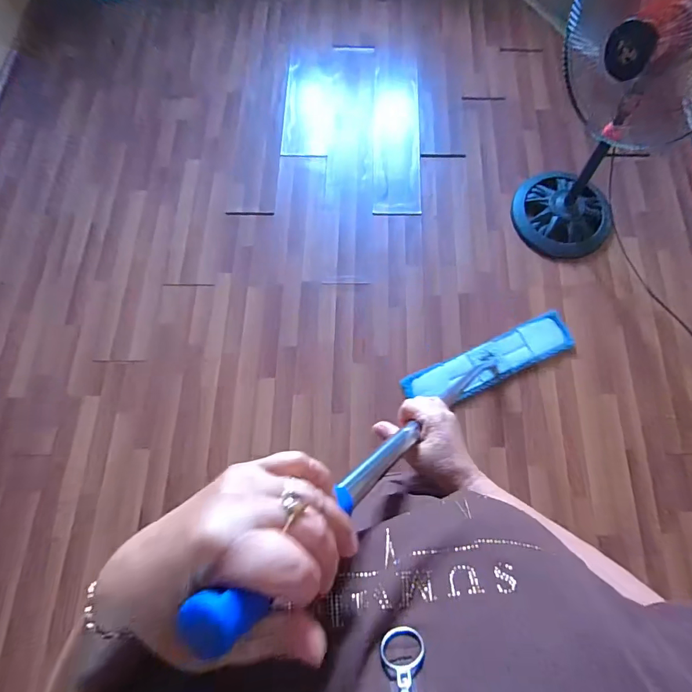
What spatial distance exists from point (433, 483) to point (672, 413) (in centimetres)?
127.1

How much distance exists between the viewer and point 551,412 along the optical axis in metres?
1.283

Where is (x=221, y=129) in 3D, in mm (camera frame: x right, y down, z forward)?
(-488, -876, 1688)

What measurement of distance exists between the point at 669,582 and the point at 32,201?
249.6 cm

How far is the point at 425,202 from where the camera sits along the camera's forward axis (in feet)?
5.019

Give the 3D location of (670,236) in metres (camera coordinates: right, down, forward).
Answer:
(1.260, -0.422, 1.425)

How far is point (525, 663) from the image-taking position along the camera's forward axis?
0.200m

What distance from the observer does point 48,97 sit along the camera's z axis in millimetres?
1769

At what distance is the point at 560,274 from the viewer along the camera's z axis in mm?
1382

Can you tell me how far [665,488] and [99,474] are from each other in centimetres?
177.2

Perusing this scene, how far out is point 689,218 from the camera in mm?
1386

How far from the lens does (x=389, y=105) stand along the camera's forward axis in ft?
5.453

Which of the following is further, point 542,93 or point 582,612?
point 542,93

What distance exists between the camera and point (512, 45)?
168.2 centimetres

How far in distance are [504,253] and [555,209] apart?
0.237 meters

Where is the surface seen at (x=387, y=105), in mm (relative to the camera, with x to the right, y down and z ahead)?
(186, -1003, 1662)

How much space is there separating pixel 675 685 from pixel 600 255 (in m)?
1.532

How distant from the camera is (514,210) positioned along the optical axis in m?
1.470

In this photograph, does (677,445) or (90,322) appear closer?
(677,445)

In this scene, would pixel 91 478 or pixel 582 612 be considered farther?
pixel 91 478

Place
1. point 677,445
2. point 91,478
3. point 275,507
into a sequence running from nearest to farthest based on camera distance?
point 275,507 → point 677,445 → point 91,478

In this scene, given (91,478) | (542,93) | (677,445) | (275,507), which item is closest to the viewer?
(275,507)

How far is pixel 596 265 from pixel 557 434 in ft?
2.071
